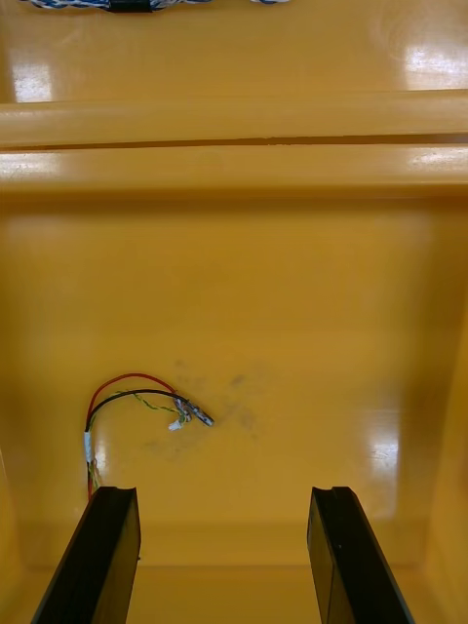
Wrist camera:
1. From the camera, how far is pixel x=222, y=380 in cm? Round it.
24
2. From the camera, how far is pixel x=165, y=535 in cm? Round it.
28
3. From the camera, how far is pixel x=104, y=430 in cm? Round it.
25
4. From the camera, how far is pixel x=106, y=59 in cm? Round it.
19
